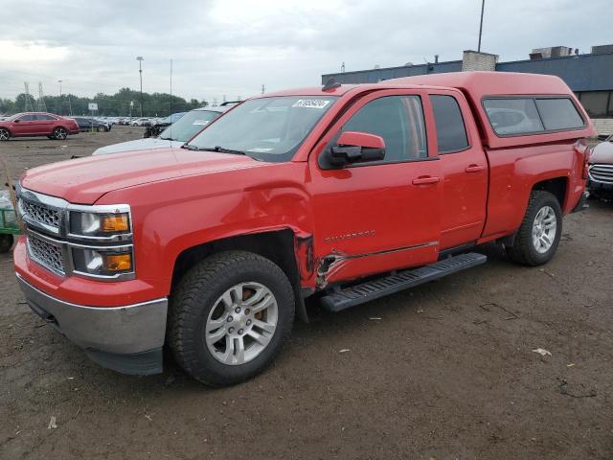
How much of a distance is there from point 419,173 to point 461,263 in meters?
1.14

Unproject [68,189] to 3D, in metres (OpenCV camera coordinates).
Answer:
(-1.36, -0.23, 2.86)

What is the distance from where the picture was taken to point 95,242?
2691mm

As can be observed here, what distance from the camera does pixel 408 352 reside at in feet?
12.3

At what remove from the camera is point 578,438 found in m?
2.78

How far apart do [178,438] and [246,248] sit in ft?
4.07

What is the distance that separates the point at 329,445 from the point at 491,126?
351 centimetres

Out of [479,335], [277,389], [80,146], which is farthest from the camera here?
[80,146]

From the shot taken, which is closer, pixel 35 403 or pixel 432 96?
pixel 35 403

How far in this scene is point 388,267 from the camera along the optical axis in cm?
403

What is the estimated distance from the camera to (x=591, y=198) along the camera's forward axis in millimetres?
10297

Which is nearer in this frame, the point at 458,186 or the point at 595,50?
the point at 458,186

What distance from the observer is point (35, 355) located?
3637 mm

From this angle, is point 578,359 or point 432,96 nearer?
point 578,359

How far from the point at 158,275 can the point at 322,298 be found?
1.35m

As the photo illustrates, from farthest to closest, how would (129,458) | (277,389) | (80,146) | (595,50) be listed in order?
(595,50) > (80,146) > (277,389) > (129,458)

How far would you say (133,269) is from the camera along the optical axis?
108 inches

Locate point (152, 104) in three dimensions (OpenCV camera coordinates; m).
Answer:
(-12.33, -10.02, 40.12)

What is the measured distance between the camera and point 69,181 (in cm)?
301

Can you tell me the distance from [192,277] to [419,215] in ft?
6.48

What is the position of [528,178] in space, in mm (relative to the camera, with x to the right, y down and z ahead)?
(2279, -527, 5145)

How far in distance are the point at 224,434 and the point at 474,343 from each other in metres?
2.09

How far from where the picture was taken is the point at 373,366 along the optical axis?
11.6 ft
